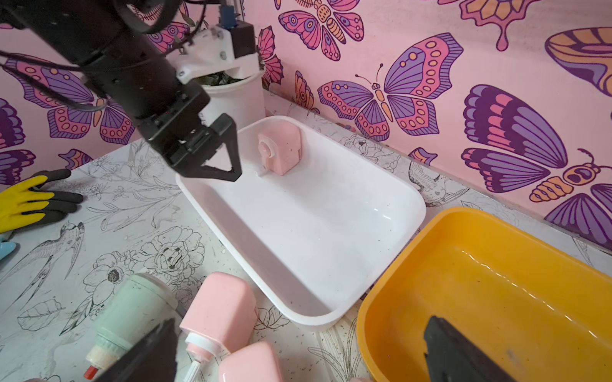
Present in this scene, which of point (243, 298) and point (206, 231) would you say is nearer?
point (243, 298)

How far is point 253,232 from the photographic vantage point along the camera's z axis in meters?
0.429

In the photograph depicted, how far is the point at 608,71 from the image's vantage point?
320 millimetres

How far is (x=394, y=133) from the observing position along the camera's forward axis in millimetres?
571

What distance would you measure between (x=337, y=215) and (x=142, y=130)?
310 mm

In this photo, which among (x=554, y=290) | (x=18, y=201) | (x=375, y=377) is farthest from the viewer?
(x=18, y=201)

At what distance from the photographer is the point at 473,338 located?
12.18 inches

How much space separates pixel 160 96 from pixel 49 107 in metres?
0.550

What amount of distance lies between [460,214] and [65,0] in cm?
42.4

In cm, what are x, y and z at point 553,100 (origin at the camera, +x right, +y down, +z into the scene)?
(34.5, -11.7, 36.7)

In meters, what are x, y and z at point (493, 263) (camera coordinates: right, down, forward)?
(0.252, 0.091, 0.356)

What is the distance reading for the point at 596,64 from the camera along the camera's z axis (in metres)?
0.324

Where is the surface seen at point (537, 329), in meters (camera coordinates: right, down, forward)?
(0.272, 0.152, 0.311)

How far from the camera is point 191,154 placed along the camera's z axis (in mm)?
222

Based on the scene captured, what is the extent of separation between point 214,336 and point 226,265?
144 mm

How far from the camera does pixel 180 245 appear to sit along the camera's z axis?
0.420 metres

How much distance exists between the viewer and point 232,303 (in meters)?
0.274

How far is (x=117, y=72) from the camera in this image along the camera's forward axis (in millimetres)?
188

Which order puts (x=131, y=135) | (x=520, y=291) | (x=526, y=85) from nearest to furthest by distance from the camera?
(x=520, y=291)
(x=526, y=85)
(x=131, y=135)

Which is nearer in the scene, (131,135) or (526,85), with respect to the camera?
(526,85)

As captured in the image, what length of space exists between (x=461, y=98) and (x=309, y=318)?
416 millimetres

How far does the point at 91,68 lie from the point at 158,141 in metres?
0.062

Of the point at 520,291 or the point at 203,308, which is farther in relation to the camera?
the point at 520,291
